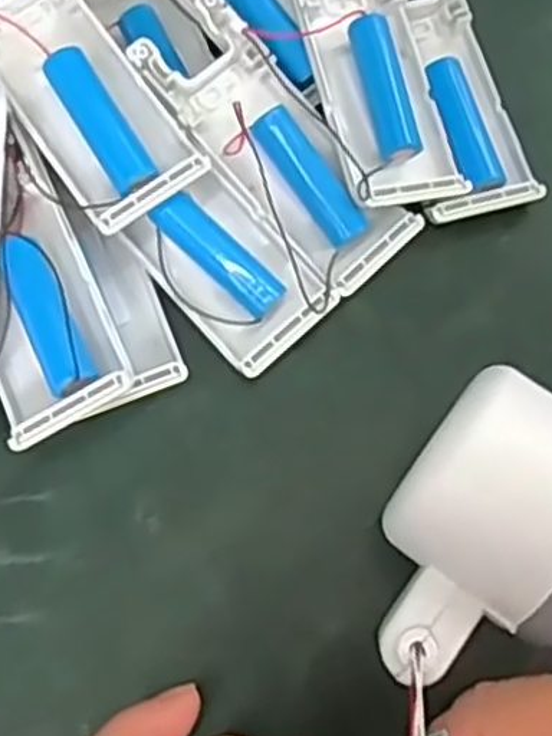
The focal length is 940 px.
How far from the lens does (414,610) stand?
25.2cm

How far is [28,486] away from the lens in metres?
0.288

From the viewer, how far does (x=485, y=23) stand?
33.3cm

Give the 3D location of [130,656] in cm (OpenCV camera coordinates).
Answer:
(-4.2, 8.2, 27.4)

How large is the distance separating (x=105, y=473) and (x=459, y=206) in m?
0.144

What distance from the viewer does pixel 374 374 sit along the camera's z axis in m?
0.302

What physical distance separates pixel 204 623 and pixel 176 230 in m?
0.119

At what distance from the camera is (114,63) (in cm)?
29.4

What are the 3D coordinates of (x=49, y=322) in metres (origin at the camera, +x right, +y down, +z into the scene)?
(-0.065, -0.013, 0.269)

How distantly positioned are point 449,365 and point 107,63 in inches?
5.79

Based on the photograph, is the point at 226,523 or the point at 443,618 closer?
the point at 443,618

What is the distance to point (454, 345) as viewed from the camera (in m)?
0.306

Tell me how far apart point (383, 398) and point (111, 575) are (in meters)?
0.099

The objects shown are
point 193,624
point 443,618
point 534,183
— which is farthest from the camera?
point 534,183

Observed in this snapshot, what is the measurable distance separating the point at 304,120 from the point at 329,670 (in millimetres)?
172

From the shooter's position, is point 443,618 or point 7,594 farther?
point 7,594

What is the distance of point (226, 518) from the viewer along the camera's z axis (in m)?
0.287

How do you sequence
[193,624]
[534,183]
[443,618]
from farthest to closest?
[534,183] → [193,624] → [443,618]

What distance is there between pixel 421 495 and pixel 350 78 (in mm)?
145

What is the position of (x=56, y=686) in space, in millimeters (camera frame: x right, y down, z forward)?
(-62, 89, 272)

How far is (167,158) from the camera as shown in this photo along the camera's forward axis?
29.1 cm

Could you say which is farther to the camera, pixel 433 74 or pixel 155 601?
pixel 433 74

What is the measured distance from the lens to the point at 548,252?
0.316 m
